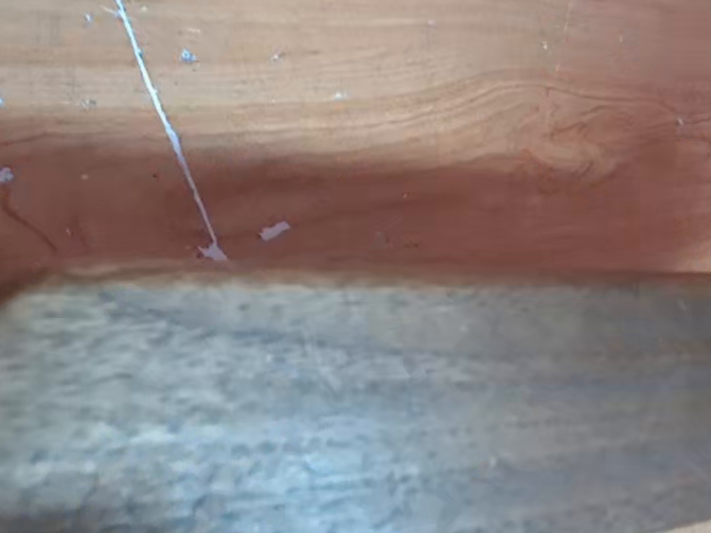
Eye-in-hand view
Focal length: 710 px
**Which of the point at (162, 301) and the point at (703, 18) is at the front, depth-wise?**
The point at (162, 301) sits closer.

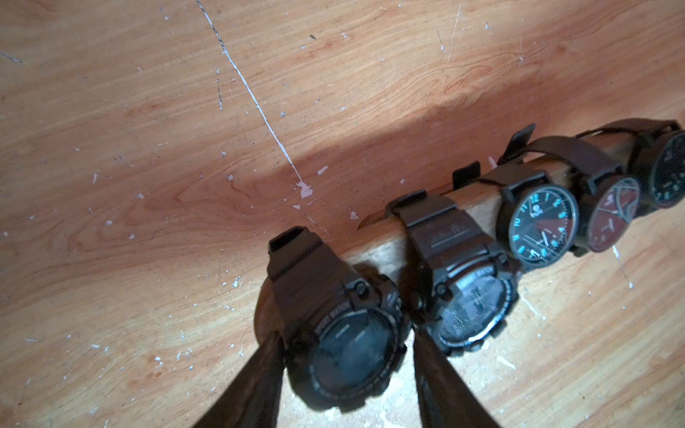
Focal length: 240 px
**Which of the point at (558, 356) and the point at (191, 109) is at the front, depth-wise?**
The point at (191, 109) sits closer.

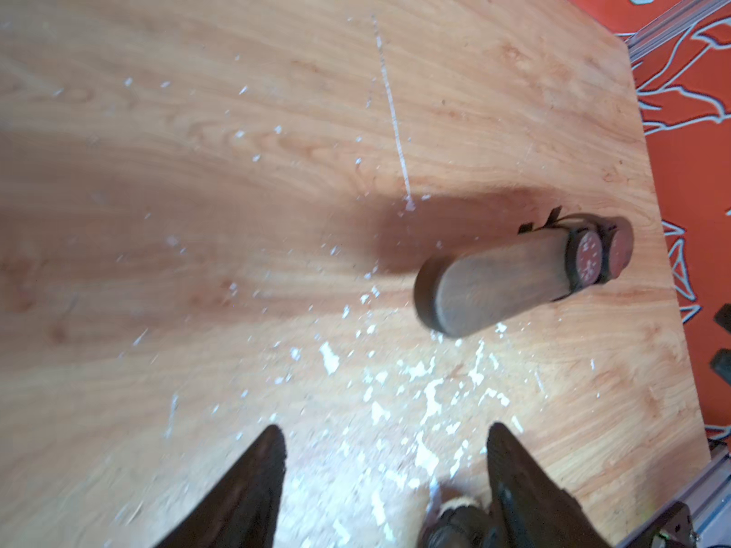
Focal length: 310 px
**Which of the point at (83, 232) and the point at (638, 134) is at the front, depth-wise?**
The point at (83, 232) sits closer.

